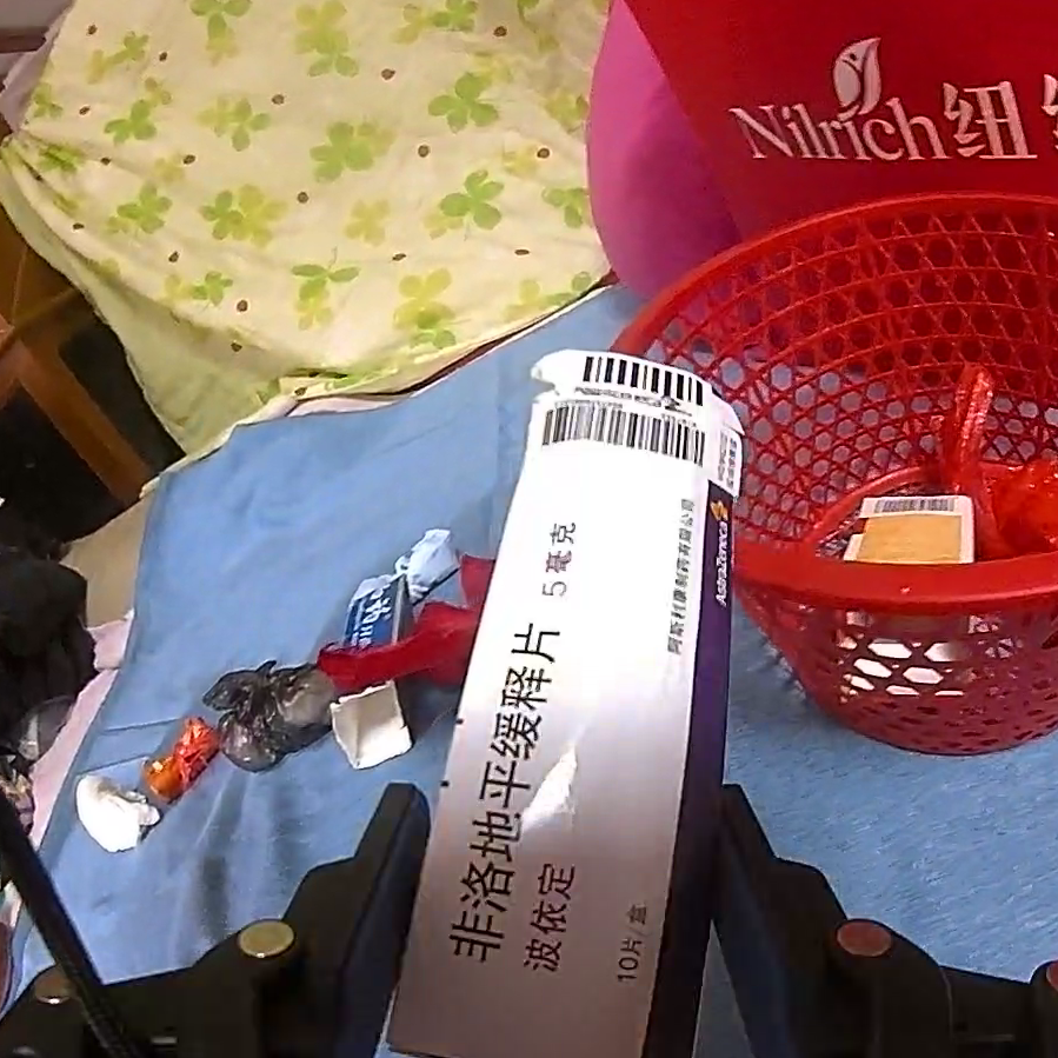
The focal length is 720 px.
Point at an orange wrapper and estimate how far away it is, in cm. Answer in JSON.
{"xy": [185, 756], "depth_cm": 48.1}
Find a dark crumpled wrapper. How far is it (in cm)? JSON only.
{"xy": [267, 712], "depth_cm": 40.8}
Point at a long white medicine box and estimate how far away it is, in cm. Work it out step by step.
Position in the image: (585, 759)
Edge pixels: (460, 695), (726, 740)
Size in the image = sqrt((726 - 460)**2 + (740 - 695)**2) = 270 px
Real size ~ 4.2 cm
Depth = focal length * real size / size in the image = 720 * 4.2 / 270 = 11.2 cm
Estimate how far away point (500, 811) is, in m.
0.101
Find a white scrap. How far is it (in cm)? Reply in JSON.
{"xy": [117, 814], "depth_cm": 45.4}
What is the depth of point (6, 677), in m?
0.675
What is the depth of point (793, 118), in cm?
28.6
